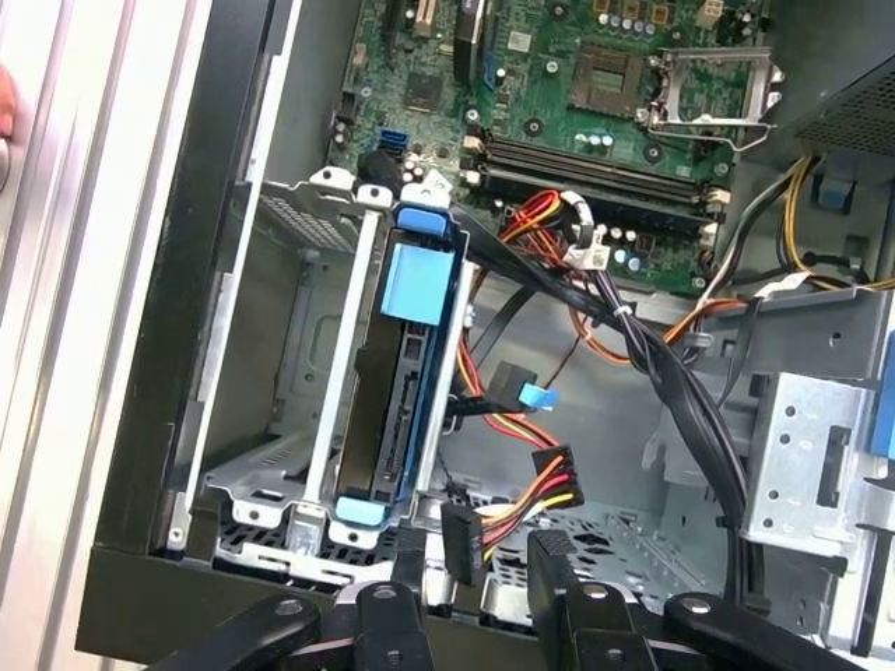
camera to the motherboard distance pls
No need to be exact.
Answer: about 13 inches
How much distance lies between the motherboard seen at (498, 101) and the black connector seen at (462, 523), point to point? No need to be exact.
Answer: about 10 inches
